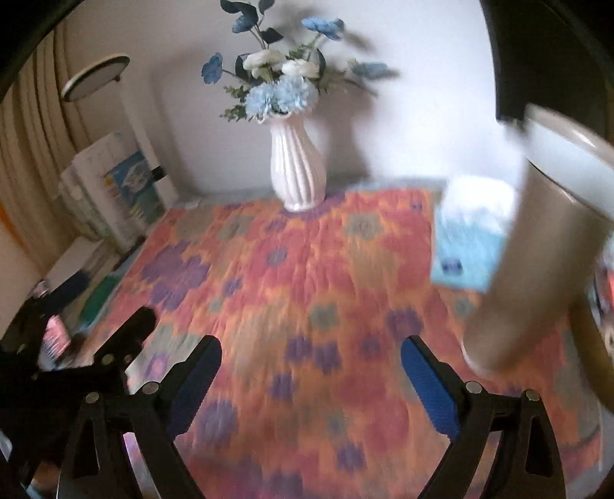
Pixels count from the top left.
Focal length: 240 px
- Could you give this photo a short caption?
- A vase of blue and white flowers stands at the back of a table with a colourful floral cover.
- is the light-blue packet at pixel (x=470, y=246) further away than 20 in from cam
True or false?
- false
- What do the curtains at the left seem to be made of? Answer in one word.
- Fabric
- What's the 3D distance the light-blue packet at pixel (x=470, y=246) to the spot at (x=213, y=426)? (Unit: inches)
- ~11.5 in
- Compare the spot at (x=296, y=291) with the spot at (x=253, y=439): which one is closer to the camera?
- the spot at (x=253, y=439)
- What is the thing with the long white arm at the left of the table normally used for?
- It looks like a desk lamp, which is used to light up a work area.
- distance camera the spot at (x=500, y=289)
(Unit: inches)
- ~4.6 in
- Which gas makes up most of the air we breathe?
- Nitrogen
